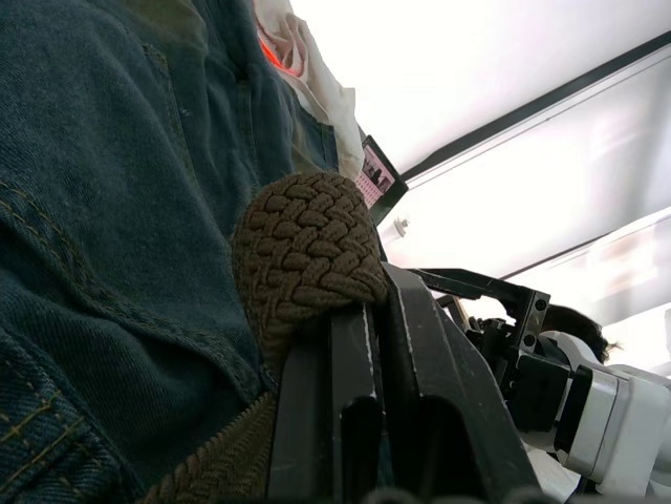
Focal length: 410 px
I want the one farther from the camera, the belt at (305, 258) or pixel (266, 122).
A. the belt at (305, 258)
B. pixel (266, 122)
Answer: B. pixel (266, 122)
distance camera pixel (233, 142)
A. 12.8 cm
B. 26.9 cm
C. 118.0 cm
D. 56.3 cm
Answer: B. 26.9 cm
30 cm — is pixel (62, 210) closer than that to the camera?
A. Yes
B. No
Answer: A. Yes
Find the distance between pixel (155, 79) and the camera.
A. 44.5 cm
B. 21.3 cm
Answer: B. 21.3 cm
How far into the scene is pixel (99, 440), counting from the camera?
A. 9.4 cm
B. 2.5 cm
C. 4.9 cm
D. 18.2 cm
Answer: A. 9.4 cm
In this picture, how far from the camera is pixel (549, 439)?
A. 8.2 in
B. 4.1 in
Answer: A. 8.2 in
